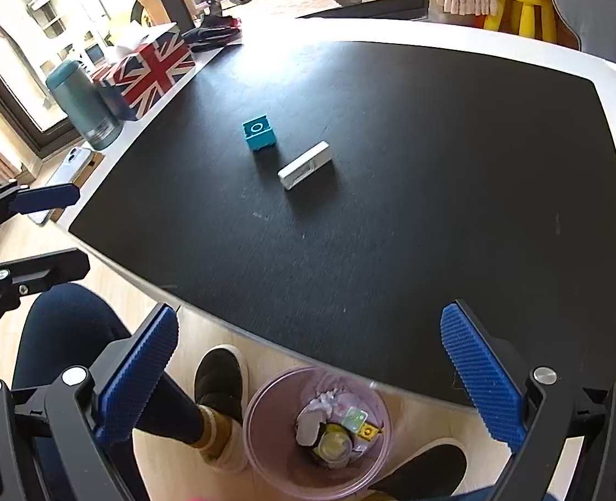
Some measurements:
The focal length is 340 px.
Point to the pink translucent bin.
(275,462)
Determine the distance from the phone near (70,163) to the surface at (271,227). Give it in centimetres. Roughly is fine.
Straight line: 38 centimetres.
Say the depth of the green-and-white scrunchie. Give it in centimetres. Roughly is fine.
This photo doesn't show any green-and-white scrunchie.
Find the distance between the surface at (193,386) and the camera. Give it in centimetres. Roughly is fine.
That's 70 centimetres.
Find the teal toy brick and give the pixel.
(259,133)
